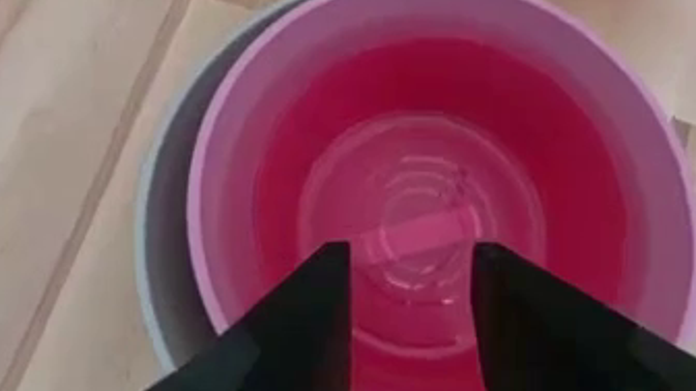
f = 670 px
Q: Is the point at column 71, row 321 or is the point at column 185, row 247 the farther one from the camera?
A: point at column 71, row 321
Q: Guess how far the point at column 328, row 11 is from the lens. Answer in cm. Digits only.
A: 20.5
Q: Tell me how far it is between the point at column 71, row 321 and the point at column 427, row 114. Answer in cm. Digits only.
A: 16.1
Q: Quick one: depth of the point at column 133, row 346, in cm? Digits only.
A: 26.6
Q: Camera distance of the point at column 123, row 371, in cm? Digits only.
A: 26.4
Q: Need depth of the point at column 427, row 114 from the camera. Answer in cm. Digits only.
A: 25.8
